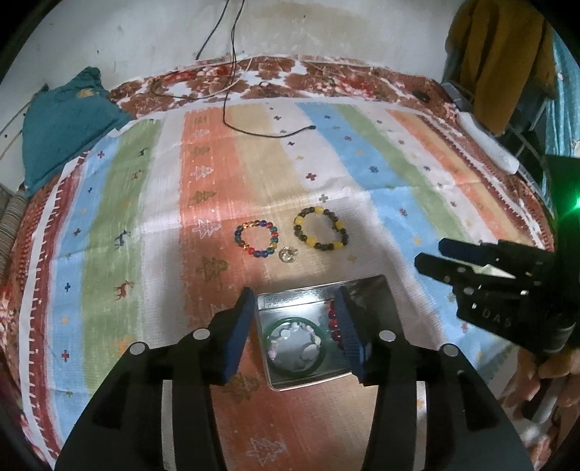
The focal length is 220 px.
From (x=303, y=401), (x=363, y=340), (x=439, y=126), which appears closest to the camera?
(x=363, y=340)

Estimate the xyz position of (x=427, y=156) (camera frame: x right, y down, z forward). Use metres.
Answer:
(0.381, -0.237, 0.521)

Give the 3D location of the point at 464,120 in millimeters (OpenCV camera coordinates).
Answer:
(827, -576, 728)

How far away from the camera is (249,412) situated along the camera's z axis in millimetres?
181

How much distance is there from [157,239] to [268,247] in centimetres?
16.6

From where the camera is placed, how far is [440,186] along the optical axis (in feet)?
1.475

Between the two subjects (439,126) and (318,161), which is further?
(439,126)

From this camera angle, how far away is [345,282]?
0.726ft

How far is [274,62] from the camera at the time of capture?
670 mm

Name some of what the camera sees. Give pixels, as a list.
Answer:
- yellow-and-dark bead bracelet (321, 229)
- green bangle (274, 326)
- black cable (269, 136)
- teal cloth (65, 120)
- small clear ring (286, 253)
- open metal tin (290, 380)

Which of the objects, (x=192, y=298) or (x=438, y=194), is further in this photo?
(x=438, y=194)

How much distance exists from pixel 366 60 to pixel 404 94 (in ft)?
0.851

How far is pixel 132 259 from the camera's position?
0.848 feet

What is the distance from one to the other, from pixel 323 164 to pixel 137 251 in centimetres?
36.0

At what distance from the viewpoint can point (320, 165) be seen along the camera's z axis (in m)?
0.413

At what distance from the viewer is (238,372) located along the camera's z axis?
0.673ft

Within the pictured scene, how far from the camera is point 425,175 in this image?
45.9 centimetres

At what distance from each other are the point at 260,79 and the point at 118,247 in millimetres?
697
